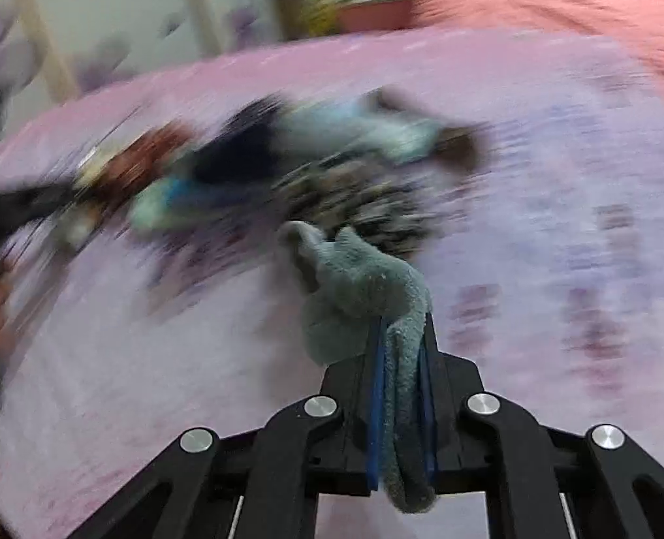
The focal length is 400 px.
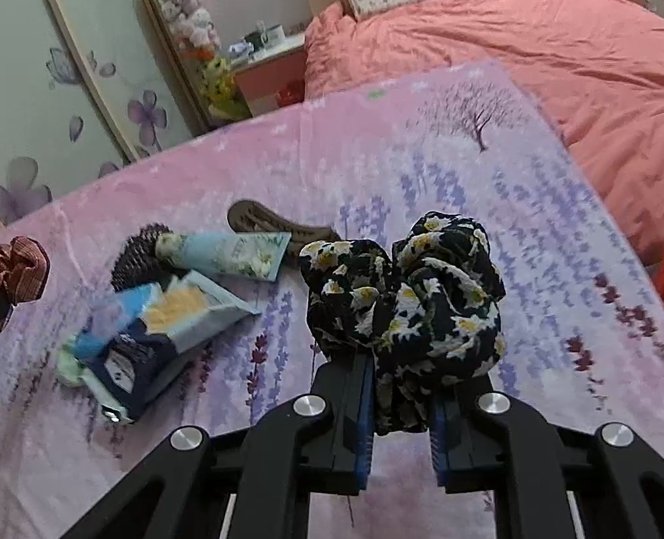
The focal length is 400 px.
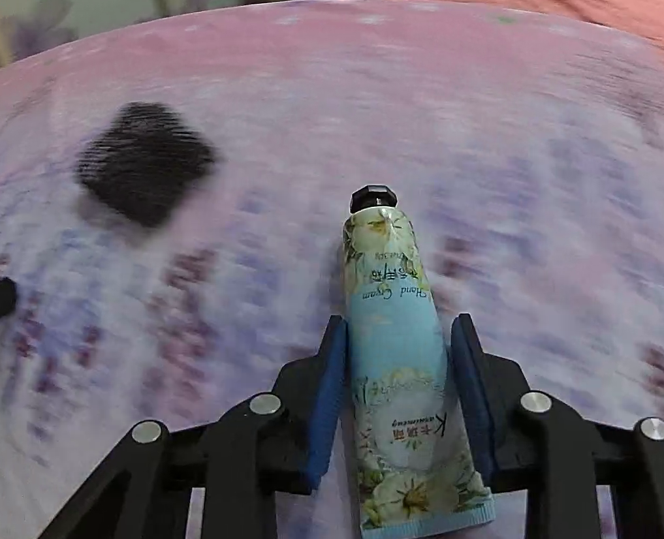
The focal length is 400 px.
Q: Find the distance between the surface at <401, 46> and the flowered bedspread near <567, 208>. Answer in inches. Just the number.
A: 6.7
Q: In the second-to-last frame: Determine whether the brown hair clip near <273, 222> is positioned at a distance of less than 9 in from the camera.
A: No.
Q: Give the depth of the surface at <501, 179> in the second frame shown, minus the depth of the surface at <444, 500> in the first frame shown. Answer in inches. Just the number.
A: 5.0
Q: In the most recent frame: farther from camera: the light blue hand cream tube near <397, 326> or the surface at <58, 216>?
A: surface at <58, 216>
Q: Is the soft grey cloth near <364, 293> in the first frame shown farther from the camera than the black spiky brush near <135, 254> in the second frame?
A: No.
